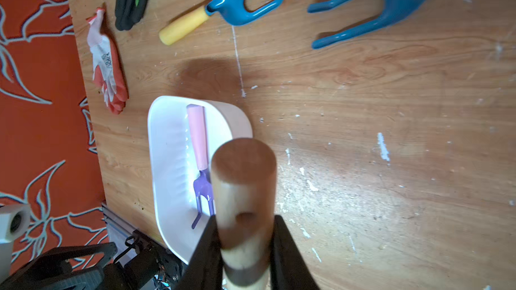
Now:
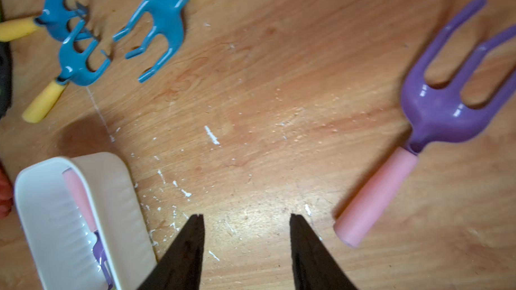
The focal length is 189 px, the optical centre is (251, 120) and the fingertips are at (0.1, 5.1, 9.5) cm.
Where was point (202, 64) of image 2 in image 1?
[420, 56]
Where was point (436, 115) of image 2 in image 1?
out of view
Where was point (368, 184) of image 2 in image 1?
out of view
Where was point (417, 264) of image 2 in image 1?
out of view
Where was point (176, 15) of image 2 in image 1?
out of view
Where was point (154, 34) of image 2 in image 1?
out of view
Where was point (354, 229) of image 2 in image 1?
out of view
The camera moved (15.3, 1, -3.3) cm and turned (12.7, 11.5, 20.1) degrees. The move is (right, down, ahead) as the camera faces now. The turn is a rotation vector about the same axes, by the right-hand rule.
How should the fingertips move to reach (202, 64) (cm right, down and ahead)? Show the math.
Match in image 1: (420, 56)
Lens distortion: small
With the camera's turn undone = (420, 56) rotated by (-12.7, -11.5, -20.1) degrees = (335, 67)
Parallax in x = 335 - 202 = 133 px
Pixels from centre = 335 - 251 = 84 px
Depth = (focal length * move right - pixels from centre * move ahead) / parallax = (189 * 15.3 - 84 * (-3.3)) / 133 = (2891.7 - (-277.2)) / 133 = 3168.9 / 133 = 23.8 cm
Right of the camera: about -6.2 cm
Down from the camera: about -6.5 cm
From the fingertips = (right, down, depth) - fingertips = (-6.2, -6.5, 23.8) - (0.1, 5.1, 9.5) = (-6.3, -11.6, 14.3) cm
Between the fingers? no
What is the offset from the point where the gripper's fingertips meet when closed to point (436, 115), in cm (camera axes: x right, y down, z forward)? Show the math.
Match in image 1: out of view, so can't triangulate
Estimated depth: about 16.8 cm
Right of the camera = (x - centre x) * depth / focal length = (436 - 251) * 16.8 / 189 = 16.4 cm
Down from the camera = (y - centre y) * depth / focal length = (115 - 120) * 16.8 / 189 = -0.4 cm
From the fingertips = (right, down, depth) - fingertips = (16.4, -0.4, 16.8) - (0.1, 5.1, 9.5) = (16.3, -5.5, 7.3) cm
Between the fingers? no
